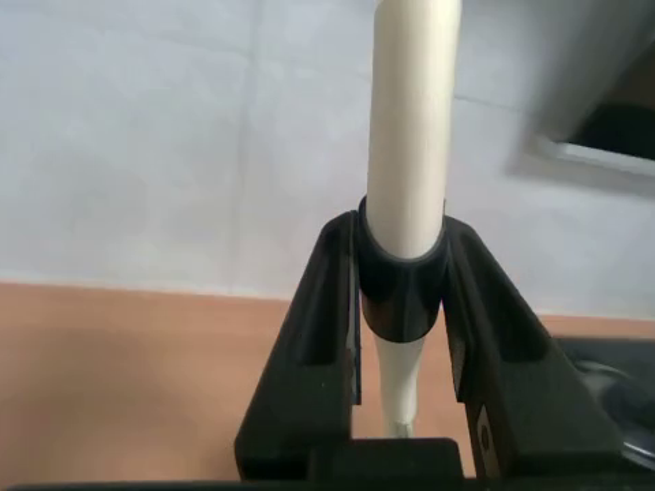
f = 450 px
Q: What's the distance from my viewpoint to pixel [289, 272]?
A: About 77.6 cm.
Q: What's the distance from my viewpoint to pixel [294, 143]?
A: About 64.4 cm.
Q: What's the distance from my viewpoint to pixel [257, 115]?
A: About 61.3 cm.
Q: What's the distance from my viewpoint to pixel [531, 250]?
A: About 84.7 cm.
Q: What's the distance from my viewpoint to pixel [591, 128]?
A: About 49.8 cm.
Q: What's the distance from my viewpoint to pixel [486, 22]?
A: About 58.6 cm.
